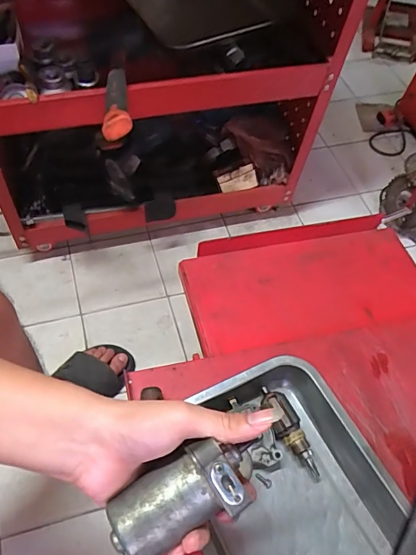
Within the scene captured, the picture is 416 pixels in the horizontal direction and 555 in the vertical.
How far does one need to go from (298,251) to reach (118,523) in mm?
505

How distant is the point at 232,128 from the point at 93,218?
15.42 inches

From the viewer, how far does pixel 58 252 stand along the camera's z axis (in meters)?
1.047

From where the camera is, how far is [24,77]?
720 millimetres

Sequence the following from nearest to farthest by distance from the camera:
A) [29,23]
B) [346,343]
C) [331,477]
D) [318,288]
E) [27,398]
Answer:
[27,398], [331,477], [346,343], [318,288], [29,23]

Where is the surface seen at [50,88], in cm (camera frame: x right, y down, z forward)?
(-26.1, -31.2, 70.7)

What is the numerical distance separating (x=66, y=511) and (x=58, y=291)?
0.461 m

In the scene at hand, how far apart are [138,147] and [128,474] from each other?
3.049ft

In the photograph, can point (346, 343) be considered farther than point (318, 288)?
No

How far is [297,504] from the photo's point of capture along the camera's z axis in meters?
0.464

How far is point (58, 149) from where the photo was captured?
1.045 m

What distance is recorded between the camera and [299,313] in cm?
61.4

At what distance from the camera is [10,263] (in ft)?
3.255

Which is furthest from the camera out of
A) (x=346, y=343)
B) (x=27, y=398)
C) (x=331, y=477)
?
(x=346, y=343)

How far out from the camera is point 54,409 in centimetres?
27.9

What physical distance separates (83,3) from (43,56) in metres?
0.236

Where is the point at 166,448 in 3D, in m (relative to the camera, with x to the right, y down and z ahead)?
(-0.028, 0.116, 0.281)

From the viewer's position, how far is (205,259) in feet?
2.158

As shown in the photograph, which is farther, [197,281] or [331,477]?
[197,281]

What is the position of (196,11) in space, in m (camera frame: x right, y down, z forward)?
(-0.030, -0.640, 1.066)

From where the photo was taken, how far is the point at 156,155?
111.3 centimetres

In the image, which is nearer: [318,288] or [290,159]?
[318,288]

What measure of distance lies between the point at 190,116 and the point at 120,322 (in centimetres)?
54.6
